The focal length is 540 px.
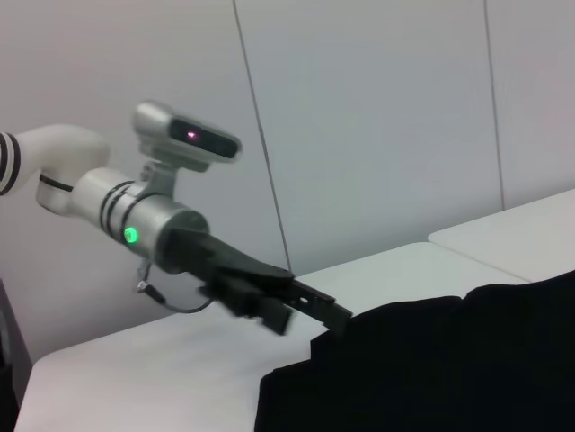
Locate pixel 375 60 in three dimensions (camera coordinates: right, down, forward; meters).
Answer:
(0.126, -0.239, 0.832)

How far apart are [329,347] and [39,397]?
1.066ft

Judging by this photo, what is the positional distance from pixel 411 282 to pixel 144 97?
447 mm

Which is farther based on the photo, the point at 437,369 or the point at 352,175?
the point at 352,175

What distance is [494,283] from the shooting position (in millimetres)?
656

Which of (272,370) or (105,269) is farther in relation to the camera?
(105,269)

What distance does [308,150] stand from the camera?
841 millimetres

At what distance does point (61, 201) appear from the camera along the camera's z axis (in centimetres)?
53.6

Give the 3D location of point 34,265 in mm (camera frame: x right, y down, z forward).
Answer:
(-365, 67, 776)

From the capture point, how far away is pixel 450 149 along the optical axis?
0.893 metres

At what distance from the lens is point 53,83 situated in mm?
737

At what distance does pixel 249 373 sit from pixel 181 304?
29.9 centimetres

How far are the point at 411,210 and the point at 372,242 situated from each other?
85 mm

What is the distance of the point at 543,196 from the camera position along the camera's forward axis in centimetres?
95.5

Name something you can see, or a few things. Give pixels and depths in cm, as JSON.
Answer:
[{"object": "shirt", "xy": [432, 368], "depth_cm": 50.3}, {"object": "grey panelled wall", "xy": [377, 116], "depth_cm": 85.2}]

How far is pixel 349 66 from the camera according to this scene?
82.5 centimetres

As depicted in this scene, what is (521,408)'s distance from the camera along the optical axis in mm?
429
